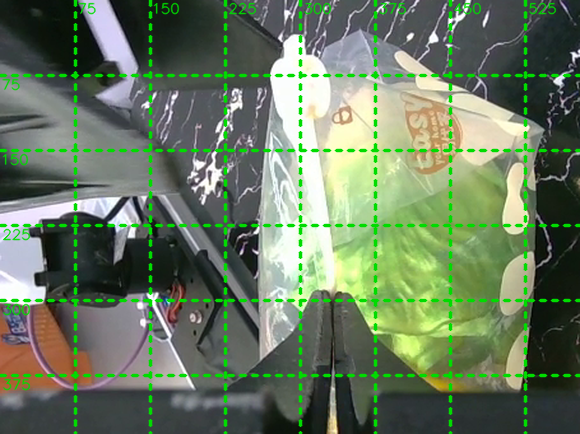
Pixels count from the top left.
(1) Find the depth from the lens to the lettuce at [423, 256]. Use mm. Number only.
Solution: 190
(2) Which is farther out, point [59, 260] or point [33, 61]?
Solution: point [59, 260]
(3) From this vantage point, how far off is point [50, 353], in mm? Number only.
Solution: 786
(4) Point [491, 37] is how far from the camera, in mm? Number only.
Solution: 307
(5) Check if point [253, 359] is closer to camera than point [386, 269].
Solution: no
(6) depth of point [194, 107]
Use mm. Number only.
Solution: 586
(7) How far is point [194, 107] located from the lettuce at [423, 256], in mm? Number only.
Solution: 449
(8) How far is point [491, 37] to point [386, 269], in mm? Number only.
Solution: 202
